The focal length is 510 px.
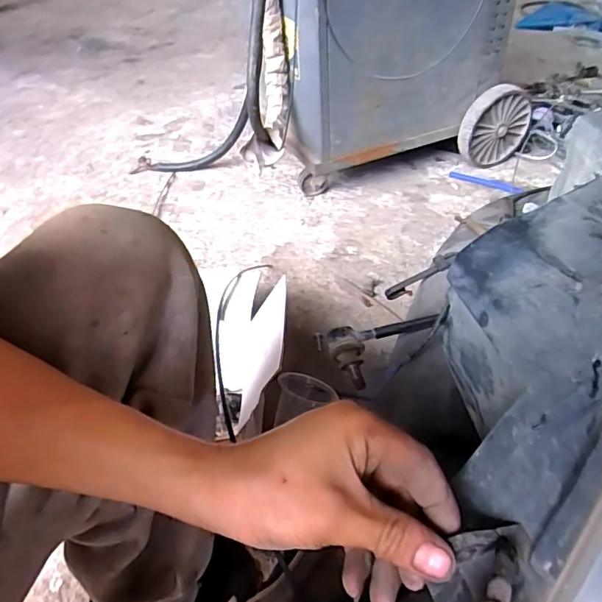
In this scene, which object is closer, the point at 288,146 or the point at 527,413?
the point at 527,413

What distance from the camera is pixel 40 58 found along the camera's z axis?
2258mm

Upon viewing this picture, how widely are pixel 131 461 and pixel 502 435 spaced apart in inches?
7.78

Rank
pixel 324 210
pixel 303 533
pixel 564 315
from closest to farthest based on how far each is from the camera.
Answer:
1. pixel 303 533
2. pixel 564 315
3. pixel 324 210

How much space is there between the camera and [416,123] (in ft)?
3.879

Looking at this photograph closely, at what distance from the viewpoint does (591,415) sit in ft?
0.834

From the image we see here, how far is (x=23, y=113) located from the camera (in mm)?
1772

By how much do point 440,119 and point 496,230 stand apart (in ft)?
3.012

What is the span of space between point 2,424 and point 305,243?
889 millimetres

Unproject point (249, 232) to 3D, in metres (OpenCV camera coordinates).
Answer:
(-0.117, -0.155, 1.154)

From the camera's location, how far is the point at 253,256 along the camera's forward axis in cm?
109.3

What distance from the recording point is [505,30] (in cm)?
107.8

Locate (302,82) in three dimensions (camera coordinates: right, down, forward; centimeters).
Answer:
(0.2, -46.0, 106.7)

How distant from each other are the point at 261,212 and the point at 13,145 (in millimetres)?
913

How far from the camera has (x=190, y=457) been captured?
24.8 centimetres

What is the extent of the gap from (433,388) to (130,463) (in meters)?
0.297

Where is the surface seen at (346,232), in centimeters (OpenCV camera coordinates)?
(10.1, -15.4, 113.4)

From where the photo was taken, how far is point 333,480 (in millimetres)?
237

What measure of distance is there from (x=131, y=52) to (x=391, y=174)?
1602 millimetres

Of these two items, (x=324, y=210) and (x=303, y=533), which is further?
(x=324, y=210)

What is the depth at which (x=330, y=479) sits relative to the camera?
0.237 metres

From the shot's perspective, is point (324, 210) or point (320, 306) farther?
point (324, 210)

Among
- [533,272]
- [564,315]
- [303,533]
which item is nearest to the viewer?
[303,533]
